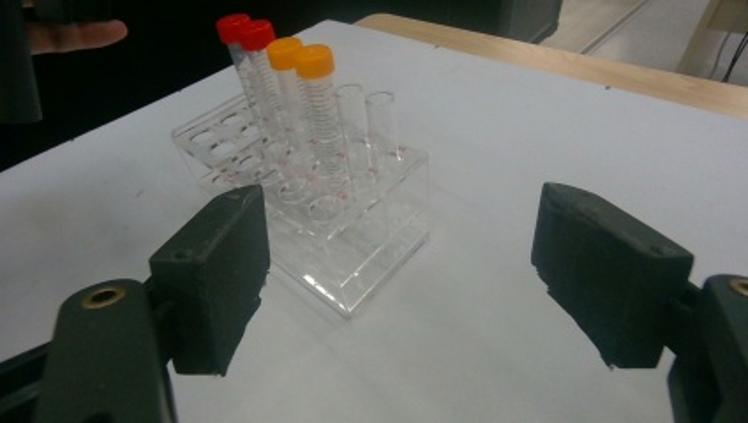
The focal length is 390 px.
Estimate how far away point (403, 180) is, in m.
0.203
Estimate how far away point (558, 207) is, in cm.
9.1
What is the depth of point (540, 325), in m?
0.210
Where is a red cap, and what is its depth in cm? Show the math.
Location: (256, 32)
Opposite edges: (240, 35), (274, 35)
Apparent size = 274 − 240 = 34 px
True size ≈ 1.9 cm
Depth = focal length × true size ÷ apparent size = 390 × 1.9 ÷ 34 = 21.8 cm
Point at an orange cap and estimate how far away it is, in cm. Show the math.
Location: (313, 59)
Opposite edges: (295, 61), (332, 61)
Apparent size = 332 − 295 = 37 px
True size ≈ 1.9 cm
Depth = focal length × true size ÷ apparent size = 390 × 1.9 ÷ 37 = 20.0 cm
